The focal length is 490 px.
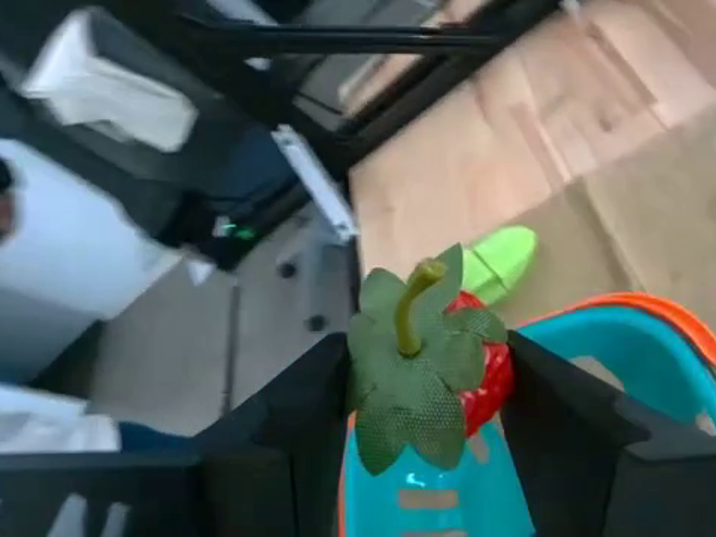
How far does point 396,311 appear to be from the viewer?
97 mm

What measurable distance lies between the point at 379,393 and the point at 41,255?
3359 mm

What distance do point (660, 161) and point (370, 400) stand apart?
35.3 centimetres

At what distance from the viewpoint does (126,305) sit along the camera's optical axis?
3.334 m

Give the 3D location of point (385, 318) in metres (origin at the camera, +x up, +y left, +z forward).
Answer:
(-0.010, -0.006, 0.099)

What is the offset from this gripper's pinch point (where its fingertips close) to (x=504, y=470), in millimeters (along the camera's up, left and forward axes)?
(-125, -89, 230)

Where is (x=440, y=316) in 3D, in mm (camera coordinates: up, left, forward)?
(-9, -16, 93)

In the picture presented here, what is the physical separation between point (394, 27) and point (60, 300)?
10.820ft

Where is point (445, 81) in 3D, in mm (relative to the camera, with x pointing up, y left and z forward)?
(214, -100, 552)

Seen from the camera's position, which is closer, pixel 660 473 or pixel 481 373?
pixel 660 473

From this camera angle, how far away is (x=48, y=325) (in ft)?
10.696

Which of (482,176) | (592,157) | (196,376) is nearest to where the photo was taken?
(592,157)

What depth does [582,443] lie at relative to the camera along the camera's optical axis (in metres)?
0.066

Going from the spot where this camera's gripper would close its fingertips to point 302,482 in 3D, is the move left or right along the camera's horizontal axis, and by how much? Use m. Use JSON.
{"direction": "left", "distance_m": 0.023}

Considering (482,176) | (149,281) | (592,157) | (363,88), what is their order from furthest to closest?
(149,281) > (363,88) > (482,176) > (592,157)

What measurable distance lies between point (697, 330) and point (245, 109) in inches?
19.16

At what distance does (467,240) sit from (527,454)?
0.374m

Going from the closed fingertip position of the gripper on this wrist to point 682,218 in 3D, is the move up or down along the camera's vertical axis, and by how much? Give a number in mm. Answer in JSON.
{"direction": "up", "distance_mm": 53}

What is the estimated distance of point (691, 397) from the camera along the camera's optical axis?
208 millimetres

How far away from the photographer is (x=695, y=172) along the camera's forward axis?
0.325 metres

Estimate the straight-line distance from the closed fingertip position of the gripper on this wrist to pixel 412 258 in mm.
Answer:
385

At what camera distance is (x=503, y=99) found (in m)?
0.489

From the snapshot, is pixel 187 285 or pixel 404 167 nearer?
pixel 404 167

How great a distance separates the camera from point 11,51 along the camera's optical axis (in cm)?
232.3

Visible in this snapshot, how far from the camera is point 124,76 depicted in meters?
1.500

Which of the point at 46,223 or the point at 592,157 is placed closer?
the point at 592,157

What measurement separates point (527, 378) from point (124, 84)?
5.625ft
